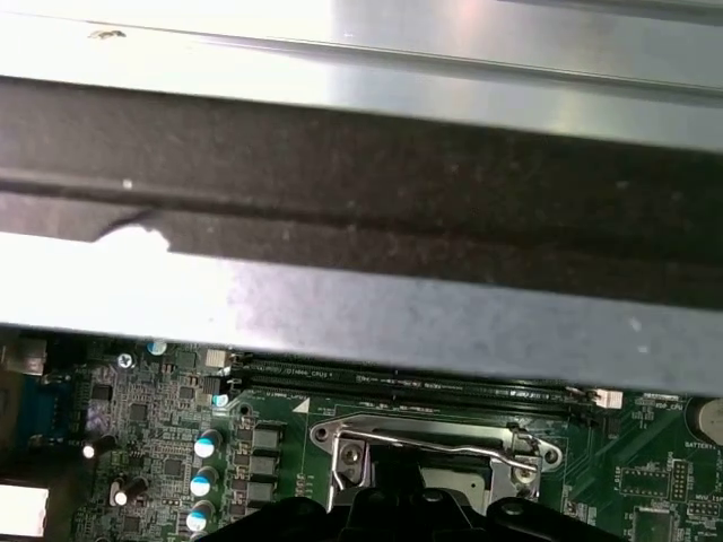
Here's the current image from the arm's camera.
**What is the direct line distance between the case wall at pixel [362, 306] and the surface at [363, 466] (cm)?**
15.9 cm

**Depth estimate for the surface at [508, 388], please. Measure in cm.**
18.1 cm

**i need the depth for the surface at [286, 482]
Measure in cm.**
18.1 cm

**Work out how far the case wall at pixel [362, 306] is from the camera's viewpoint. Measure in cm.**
3.4 cm

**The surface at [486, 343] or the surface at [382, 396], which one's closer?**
the surface at [486, 343]

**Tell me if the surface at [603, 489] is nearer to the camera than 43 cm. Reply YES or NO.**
YES

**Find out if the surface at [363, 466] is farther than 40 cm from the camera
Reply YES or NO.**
NO

